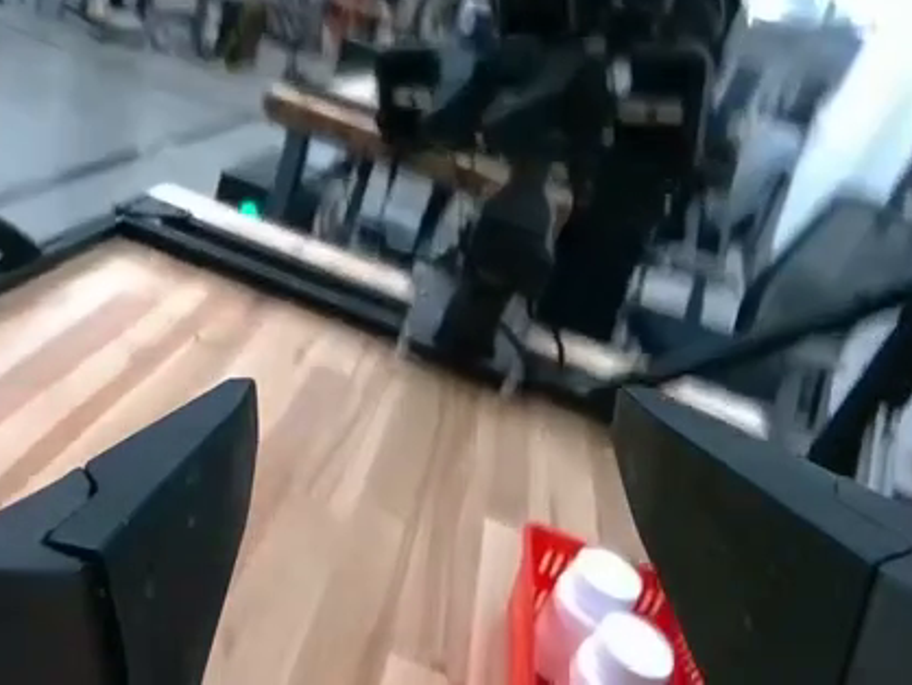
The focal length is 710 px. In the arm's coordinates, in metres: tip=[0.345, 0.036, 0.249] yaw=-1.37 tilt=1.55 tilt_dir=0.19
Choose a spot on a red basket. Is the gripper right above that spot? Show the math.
Red basket: pixel (548, 546)
Spot straight below the gripper: below the picture
Error right in the picture ≈ 0.148 m
Error up in the picture ≈ 0.237 m
Picture right, in the arm's axes = (cos(yaw), sin(yaw)) = (cos(-1.37), sin(-1.37)) = (0.199, -0.980)
Picture up, in the arm's axes = (-sin(yaw), cos(yaw)) = (0.980, 0.199)
Move = error right * picture right + error up * picture up = 0.148 * (0.199, -0.980) + 0.237 * (0.980, 0.199) = (0.262, -0.098) m
Target = tip + move = (0.345, 0.036) + (0.262, -0.098) = (0.607, -0.062) m
Distance to move = sqrt(0.262^2 + (-0.098)^2) = 0.280 m
Lined up (within 0.02 m)? 0.280 >= 0.02, so no
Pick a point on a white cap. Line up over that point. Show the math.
White cap: pixel (627, 651)
Spot straight below the gripper: below the picture
Error right in the picture ≈ 0.162 m
Error up in the picture ≈ 0.152 m
Picture right, in the arm's axes = (cos(yaw), sin(yaw)) = (cos(-1.37), sin(-1.37)) = (0.199, -0.980)
Picture up, in the arm's axes = (-sin(yaw), cos(yaw)) = (0.980, 0.199)
Move = error right * picture right + error up * picture up = 0.162 * (0.199, -0.980) + 0.152 * (0.980, 0.199) = (0.181, -0.129) m
Target = tip + move = (0.345, 0.036) + (0.181, -0.129) = (0.526, -0.093) m
Distance to move = sqrt(0.181^2 + (-0.129)^2) = 0.222 m
Lined up to begin with (within 0.02 m)? 0.222 >= 0.02, so no
